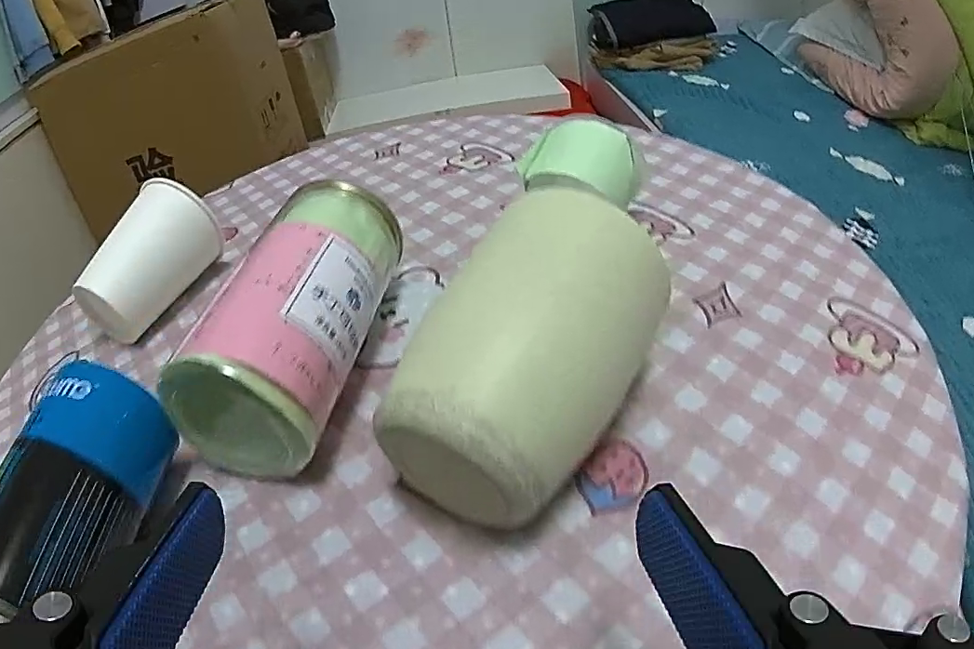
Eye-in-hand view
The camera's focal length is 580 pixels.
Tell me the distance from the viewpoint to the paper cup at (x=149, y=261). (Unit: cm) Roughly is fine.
31

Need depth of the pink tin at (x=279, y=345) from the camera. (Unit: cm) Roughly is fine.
20

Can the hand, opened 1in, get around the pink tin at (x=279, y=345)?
no

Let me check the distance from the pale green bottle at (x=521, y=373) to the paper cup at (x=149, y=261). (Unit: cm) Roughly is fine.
25

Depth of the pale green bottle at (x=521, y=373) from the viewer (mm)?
159

